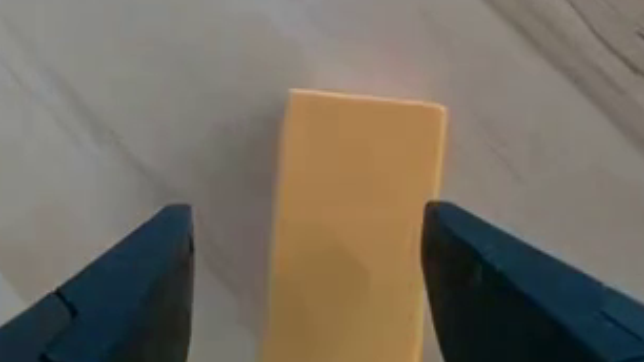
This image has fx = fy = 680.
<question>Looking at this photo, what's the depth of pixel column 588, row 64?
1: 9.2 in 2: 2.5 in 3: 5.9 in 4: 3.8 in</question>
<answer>3: 5.9 in</answer>
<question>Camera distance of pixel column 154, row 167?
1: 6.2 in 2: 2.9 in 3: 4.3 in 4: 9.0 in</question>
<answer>1: 6.2 in</answer>
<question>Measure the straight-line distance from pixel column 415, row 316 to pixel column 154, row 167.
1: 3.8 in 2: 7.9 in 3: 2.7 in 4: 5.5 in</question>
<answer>3: 2.7 in</answer>
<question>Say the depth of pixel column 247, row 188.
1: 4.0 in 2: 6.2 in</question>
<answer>2: 6.2 in</answer>
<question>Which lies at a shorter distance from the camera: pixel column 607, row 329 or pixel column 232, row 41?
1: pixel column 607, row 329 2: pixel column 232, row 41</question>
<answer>1: pixel column 607, row 329</answer>
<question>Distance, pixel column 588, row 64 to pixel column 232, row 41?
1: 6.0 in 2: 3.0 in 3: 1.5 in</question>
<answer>2: 3.0 in</answer>
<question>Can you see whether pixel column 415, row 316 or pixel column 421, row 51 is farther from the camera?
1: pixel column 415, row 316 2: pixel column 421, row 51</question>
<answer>2: pixel column 421, row 51</answer>
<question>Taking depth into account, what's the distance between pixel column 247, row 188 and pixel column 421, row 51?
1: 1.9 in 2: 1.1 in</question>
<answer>1: 1.9 in</answer>
